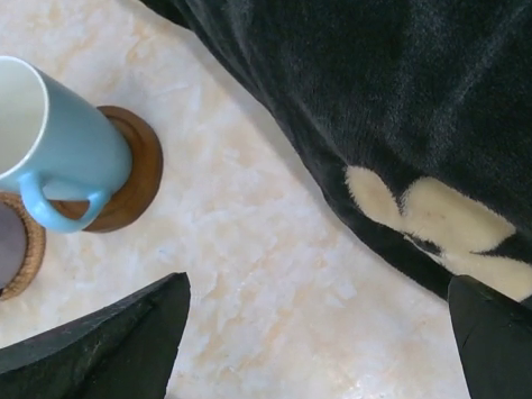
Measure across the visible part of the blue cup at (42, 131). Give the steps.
Physical size ≈ 7.4 cm
Edge pixels: (6, 190), (69, 90)
Size in pixels = √((69 − 6)² + (190 − 90)²) = 118 px
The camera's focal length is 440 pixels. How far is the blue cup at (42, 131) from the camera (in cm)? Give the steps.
Depth = focal length × physical size ÷ size in pixels = 440 × 7.4 ÷ 118 = 27.6 cm
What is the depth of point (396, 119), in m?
0.148
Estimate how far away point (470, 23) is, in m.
0.115
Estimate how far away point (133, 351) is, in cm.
10.6
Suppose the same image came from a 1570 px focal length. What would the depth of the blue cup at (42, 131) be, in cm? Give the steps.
Depth = focal length × physical size ÷ size in pixels = 1570 × 7.4 ÷ 118 = 98.5 cm
